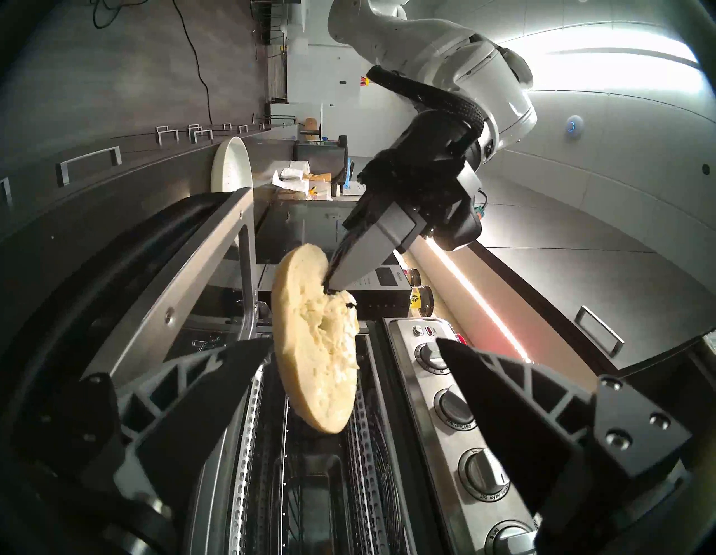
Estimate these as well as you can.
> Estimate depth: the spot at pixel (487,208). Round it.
111 cm, roughly.
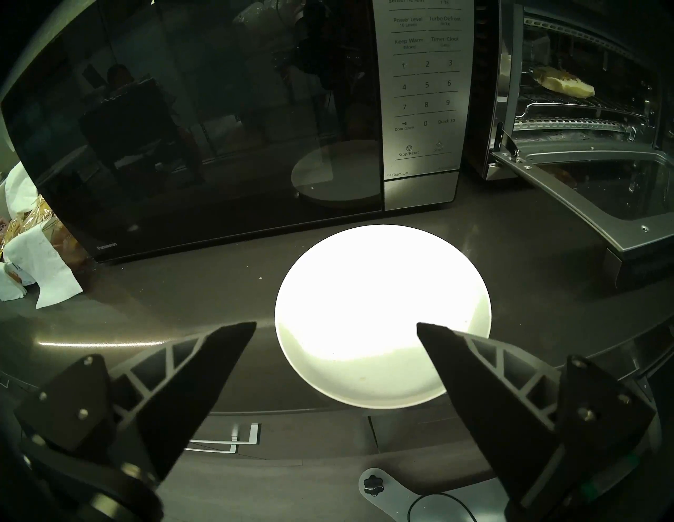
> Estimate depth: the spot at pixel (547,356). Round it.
18 cm, roughly.
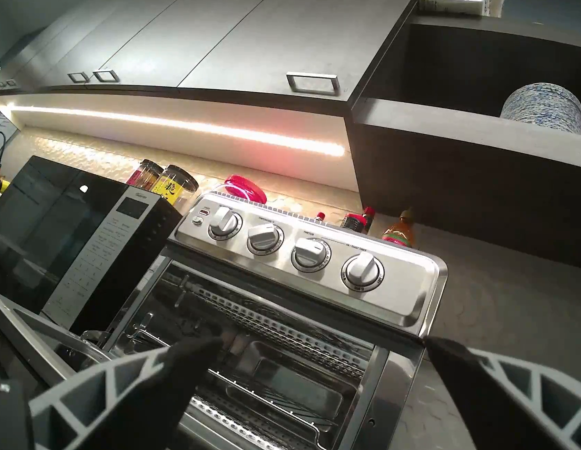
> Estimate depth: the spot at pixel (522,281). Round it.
66 cm, roughly.
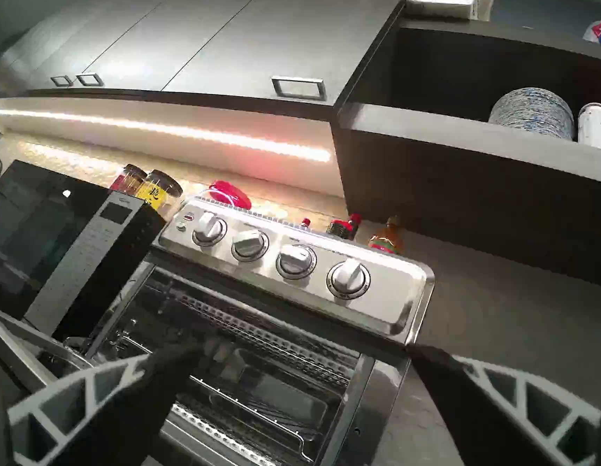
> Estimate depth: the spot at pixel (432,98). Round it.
92 cm, roughly.
